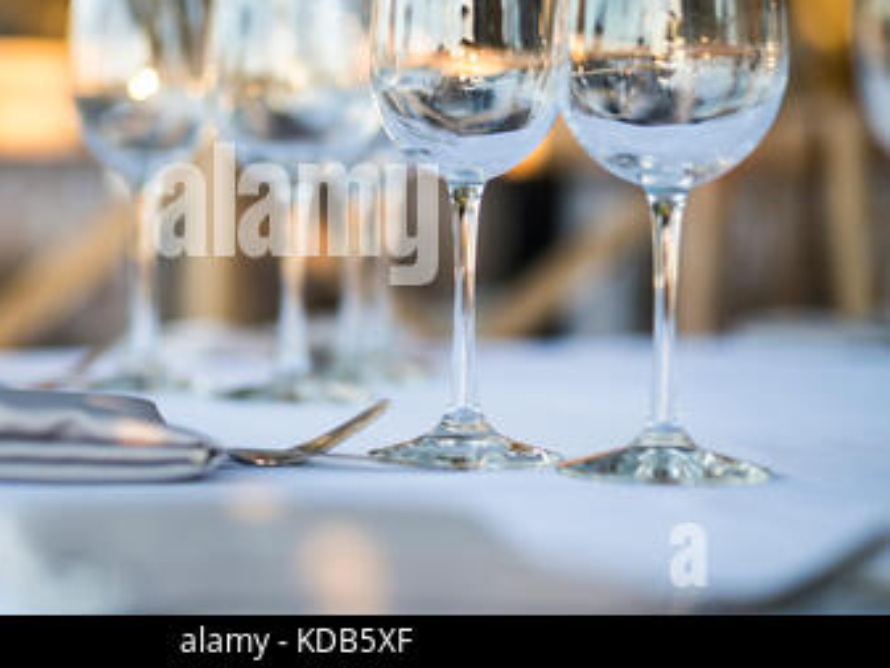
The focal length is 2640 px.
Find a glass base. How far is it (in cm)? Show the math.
Position in the image: (666, 463)
Edges: (561, 463), (769, 471)
Size in the image = √((769 − 561)² + (471 − 463)²) = 208 px
Physical size ≈ 7.4 cm
Depth = focal length × physical size / size in the image = 2640 × 7.4 / 208 = 93.9 cm
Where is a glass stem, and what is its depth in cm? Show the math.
Position in the image: (664, 304)
Edges: (661, 434), (666, 194)
Size in the image = √((666 − 661)² + (434 − 194)²) = 240 px
Physical size ≈ 8.7 cm
Depth = focal length × physical size / size in the image = 2640 × 8.7 / 240 = 95.7 cm
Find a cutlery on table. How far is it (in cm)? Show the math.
Position in the image: (310, 444)
Edges: (236, 460), (389, 402)
Size in the image = √((389 − 236)² + (460 − 402)²) = 164 px
Physical size ≈ 5.9 cm
Depth = focal length × physical size / size in the image = 2640 × 5.9 / 164 = 95.0 cm
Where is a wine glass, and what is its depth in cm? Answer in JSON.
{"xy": [672, 72], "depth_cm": 91.9}
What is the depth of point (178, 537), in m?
0.837
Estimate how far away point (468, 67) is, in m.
0.950
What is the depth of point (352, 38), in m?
1.202
